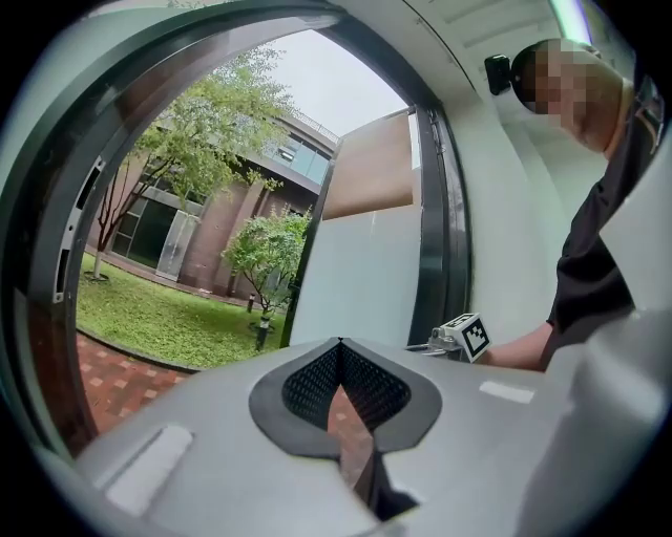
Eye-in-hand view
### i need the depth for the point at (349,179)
The point at (349,179) sits 95.6 centimeters from the camera.

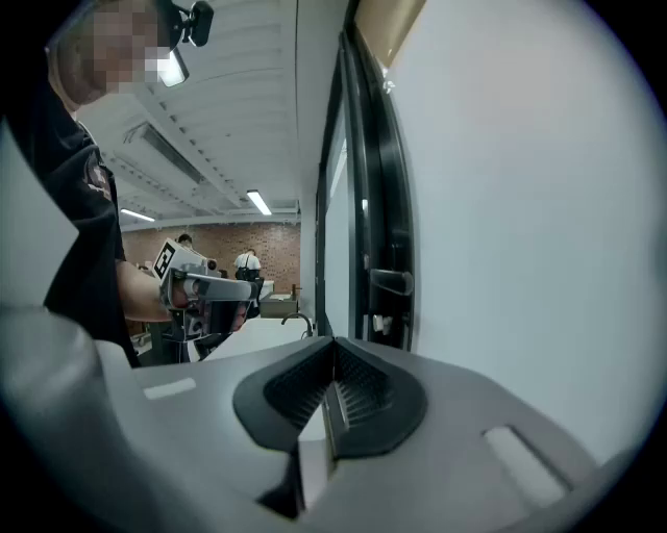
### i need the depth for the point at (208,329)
The point at (208,329) sits 20.4 centimeters from the camera.

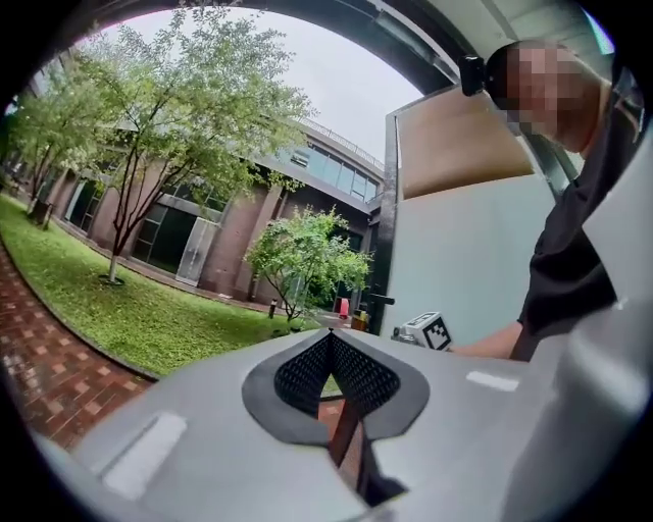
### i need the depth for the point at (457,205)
The point at (457,205) sits 46.8 centimeters from the camera.

